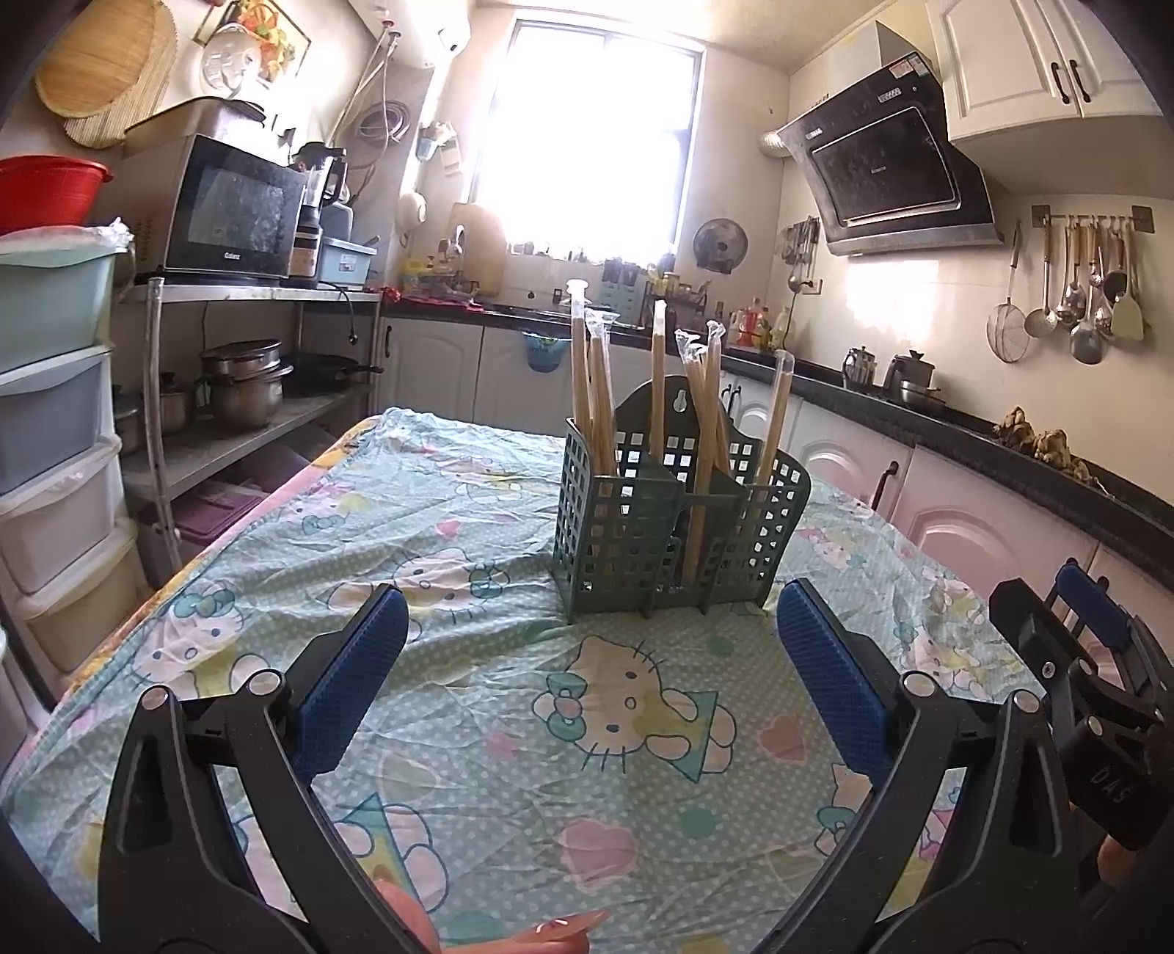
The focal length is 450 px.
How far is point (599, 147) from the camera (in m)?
2.000
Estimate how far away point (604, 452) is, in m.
0.314
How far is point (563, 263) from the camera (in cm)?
212.1
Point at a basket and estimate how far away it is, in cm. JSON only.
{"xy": [621, 531], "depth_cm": 28.5}
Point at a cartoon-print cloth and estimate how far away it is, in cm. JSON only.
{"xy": [532, 770], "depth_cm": 17.6}
